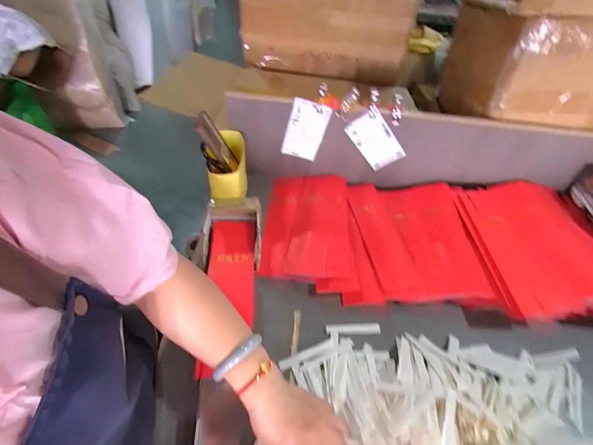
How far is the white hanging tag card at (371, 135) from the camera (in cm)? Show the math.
Edge pixels: (359, 115), (391, 163)
Physical size ≈ 12.6 cm
Size in the image = sqrt((391 - 359)^2 + (163 - 115)^2) = 58 px
Focal length ≈ 290 px
Distance = focal length * physical size / size in the image = 290 * 12.6 / 58 = 63.0 cm
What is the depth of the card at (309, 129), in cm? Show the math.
Edge pixels: (313, 101), (299, 157)
Physical size ≈ 12.5 cm
Size in the image = sqrt((313 - 299)^2 + (157 - 101)^2) = 58 px
Distance = focal length * physical size / size in the image = 290 * 12.5 / 58 = 62.5 cm
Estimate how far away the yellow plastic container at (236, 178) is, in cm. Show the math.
Edge pixels: (224, 129), (229, 199)
Physical size ≈ 14.7 cm
Size in the image = sqrt((229 - 224)^2 + (199 - 129)^2) = 70 px
Distance = focal length * physical size / size in the image = 290 * 14.7 / 70 = 60.9 cm
